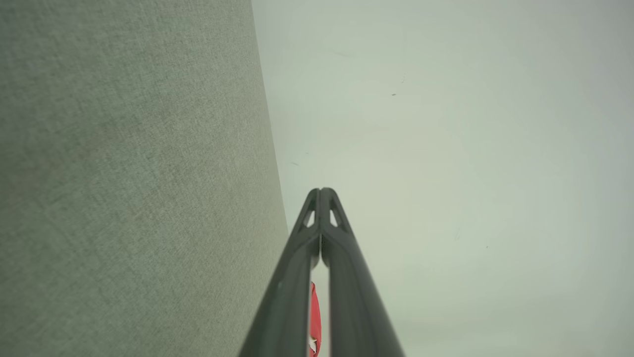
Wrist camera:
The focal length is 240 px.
Which lies at a shorter distance from the camera: the spot at pixel column 353, row 24 or the spot at pixel column 68, row 17? the spot at pixel column 68, row 17
The spot at pixel column 140, row 297 is how far from the camera? About 15.4 centimeters from the camera.
Can you measure the spot at pixel column 364, row 142 to the spot at pixel column 161, row 71? Around 48.7 centimeters, point to point.
I'm trying to figure out if the spot at pixel column 84, row 250 or the spot at pixel column 161, row 71 is closer to the camera. Which? The spot at pixel column 84, row 250 is in front.
By what amount is the spot at pixel column 364, row 142 deeper than the spot at pixel column 439, row 30? 13.0 centimeters more distance.
What's the distance between the spot at pixel column 84, row 250 and the spot at pixel column 353, row 24? roughly 56.0 centimeters
